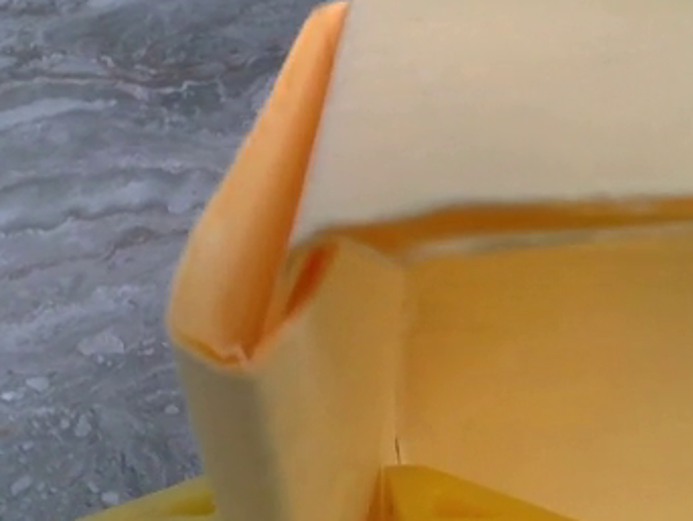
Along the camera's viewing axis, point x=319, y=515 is 0.065 m out.
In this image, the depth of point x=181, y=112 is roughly 0.238 m.
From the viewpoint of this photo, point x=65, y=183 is 0.218 m away.
